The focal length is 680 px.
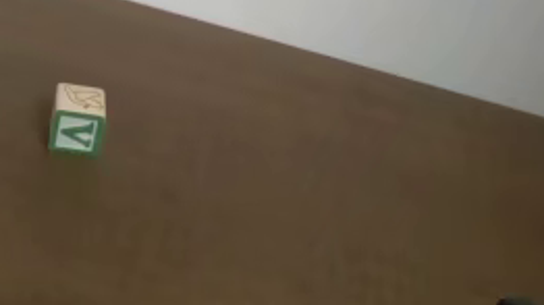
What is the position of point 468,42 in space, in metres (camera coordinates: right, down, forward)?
(0.172, -0.100, 0.630)

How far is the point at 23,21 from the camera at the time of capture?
0.511 metres

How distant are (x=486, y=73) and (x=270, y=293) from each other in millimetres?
376

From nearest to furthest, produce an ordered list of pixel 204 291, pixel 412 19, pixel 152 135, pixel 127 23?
1. pixel 204 291
2. pixel 152 135
3. pixel 127 23
4. pixel 412 19

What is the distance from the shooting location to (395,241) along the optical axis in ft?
1.426

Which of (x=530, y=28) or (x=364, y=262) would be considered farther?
(x=530, y=28)

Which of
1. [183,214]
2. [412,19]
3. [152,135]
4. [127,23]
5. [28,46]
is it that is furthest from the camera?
[412,19]

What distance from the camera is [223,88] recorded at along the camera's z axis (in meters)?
0.524

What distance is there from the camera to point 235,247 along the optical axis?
380 millimetres

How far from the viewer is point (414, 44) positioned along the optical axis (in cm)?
63.1

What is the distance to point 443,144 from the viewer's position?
56.5 centimetres

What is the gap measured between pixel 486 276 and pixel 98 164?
24.1 cm

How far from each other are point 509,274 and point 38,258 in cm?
28.4

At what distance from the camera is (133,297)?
1.066 feet

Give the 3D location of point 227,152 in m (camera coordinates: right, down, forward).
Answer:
(-0.031, 0.000, 0.455)

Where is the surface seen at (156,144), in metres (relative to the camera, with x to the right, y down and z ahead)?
(-0.075, -0.005, 0.435)

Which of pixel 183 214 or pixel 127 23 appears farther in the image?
pixel 127 23

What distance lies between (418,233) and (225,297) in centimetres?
15.7

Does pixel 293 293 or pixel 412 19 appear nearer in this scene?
pixel 293 293

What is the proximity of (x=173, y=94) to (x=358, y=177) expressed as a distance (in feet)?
0.470

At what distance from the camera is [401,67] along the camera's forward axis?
2.111ft

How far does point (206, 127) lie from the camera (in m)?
0.471

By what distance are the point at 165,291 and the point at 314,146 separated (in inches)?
7.67
